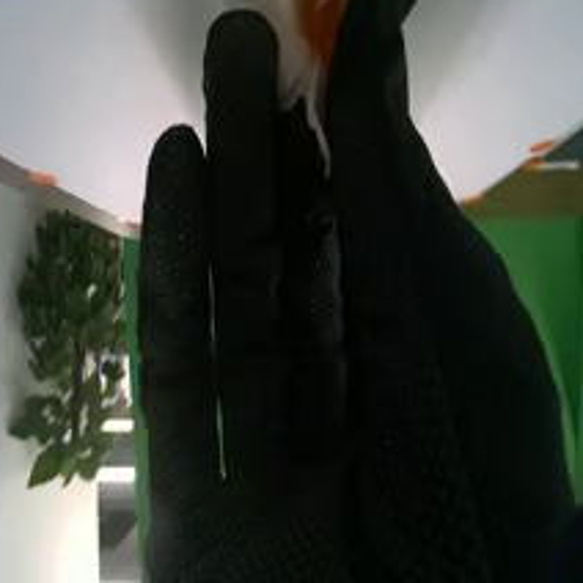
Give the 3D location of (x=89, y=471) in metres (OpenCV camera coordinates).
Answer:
(-1.686, 0.846, 2.566)

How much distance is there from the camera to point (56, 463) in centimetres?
247.2

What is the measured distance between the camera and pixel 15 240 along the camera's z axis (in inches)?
94.49

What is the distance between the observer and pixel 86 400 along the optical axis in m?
2.59

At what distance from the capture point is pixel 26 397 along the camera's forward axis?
2417mm

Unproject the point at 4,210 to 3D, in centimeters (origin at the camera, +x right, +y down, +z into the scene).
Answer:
(-218.2, -34.6, 234.4)

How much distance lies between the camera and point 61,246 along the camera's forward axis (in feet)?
8.13

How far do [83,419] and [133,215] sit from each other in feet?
9.48

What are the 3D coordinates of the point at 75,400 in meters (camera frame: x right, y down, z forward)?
(-1.783, 0.506, 2.543)

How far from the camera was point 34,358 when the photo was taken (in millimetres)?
2458

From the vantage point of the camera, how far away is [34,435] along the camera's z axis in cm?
242.2

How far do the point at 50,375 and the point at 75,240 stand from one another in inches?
25.18

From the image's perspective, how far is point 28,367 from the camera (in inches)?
96.01

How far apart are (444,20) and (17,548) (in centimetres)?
328.8

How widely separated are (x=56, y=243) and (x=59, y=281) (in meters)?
0.18

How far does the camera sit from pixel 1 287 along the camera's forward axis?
232.0 cm
